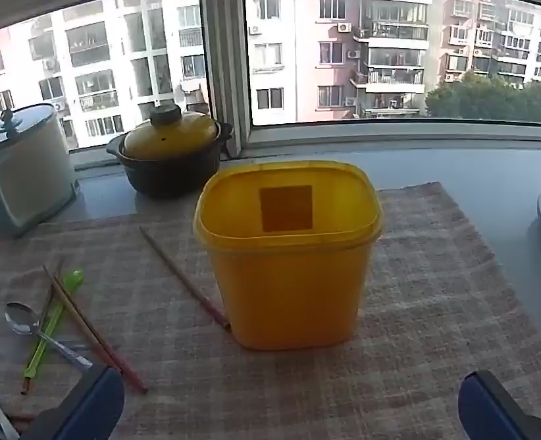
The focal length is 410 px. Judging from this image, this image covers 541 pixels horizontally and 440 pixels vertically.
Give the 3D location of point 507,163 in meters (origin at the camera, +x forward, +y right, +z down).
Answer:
(0.657, 0.436, -0.112)

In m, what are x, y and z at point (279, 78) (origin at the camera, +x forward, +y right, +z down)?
(0.687, 0.014, -0.251)

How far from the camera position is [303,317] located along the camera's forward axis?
333 mm

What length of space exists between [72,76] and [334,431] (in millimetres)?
691

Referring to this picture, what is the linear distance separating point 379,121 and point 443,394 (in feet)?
1.832

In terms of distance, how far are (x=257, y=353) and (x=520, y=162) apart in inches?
24.39

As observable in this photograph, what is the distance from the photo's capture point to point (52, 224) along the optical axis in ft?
1.839

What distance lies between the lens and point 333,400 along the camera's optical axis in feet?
1.048

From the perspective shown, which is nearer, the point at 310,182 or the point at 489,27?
the point at 310,182

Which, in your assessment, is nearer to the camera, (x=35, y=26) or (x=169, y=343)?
(x=169, y=343)

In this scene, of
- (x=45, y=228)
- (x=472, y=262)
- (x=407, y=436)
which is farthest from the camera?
(x=45, y=228)

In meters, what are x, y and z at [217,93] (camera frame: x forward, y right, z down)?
(0.653, -0.089, -0.211)

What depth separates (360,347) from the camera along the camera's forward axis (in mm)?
363

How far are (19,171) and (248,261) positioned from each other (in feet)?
1.411

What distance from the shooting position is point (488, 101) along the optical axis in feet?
2.411

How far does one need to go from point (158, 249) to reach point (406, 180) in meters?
0.389

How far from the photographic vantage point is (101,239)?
0.524 m

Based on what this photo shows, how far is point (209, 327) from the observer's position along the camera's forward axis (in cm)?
39.5

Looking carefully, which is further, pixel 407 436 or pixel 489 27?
pixel 489 27

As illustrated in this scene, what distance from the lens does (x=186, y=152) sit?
21.83 inches

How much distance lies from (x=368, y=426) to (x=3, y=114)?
642 millimetres

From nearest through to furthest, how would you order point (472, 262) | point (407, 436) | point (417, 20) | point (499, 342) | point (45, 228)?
point (407, 436) → point (499, 342) → point (472, 262) → point (45, 228) → point (417, 20)

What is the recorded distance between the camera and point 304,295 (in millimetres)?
313
